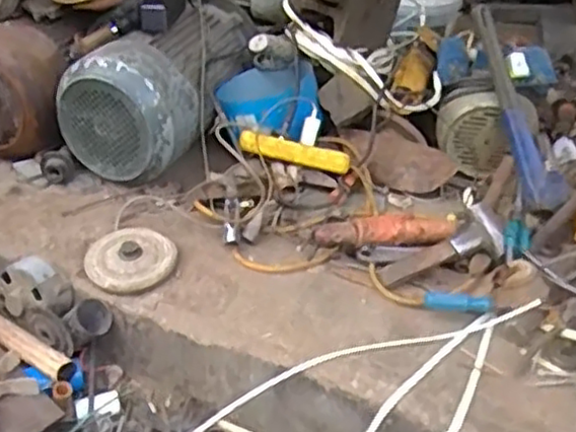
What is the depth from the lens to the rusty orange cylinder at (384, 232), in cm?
109.8
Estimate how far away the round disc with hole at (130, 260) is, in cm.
114.2
